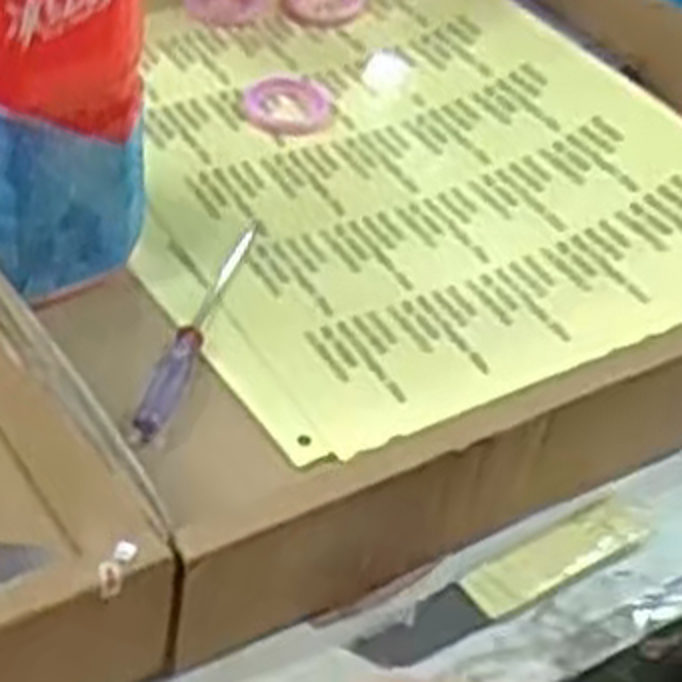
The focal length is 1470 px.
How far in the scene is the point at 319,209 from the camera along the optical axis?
59.0cm

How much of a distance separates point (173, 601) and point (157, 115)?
28.0cm

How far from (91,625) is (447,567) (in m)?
0.13

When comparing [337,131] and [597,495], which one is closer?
[597,495]

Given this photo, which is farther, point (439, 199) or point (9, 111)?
point (439, 199)

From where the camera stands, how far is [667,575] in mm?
484

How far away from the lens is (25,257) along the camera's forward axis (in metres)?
0.50

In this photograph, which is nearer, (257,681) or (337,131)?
(257,681)

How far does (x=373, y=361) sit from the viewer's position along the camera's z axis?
0.53 m

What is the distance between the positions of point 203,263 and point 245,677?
0.18m

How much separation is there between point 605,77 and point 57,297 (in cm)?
27.0

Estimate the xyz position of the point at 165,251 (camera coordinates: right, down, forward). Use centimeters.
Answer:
(-6.7, -3.4, 55.7)

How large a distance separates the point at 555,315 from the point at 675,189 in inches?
3.07

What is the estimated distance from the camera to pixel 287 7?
27.34 inches

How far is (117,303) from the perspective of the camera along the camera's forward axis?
537 millimetres

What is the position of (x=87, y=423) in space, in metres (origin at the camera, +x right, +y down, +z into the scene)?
(-0.074, 0.024, 0.422)

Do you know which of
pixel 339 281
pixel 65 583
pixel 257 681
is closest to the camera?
pixel 65 583

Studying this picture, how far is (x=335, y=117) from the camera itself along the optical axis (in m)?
0.64

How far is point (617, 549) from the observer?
48.3cm

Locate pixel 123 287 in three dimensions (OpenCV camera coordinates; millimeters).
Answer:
(-81, -20, 543)

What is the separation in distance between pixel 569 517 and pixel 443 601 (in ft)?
0.19

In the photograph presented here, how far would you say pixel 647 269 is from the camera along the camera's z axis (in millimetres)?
570

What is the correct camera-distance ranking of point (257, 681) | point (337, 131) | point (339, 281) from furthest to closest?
1. point (337, 131)
2. point (339, 281)
3. point (257, 681)
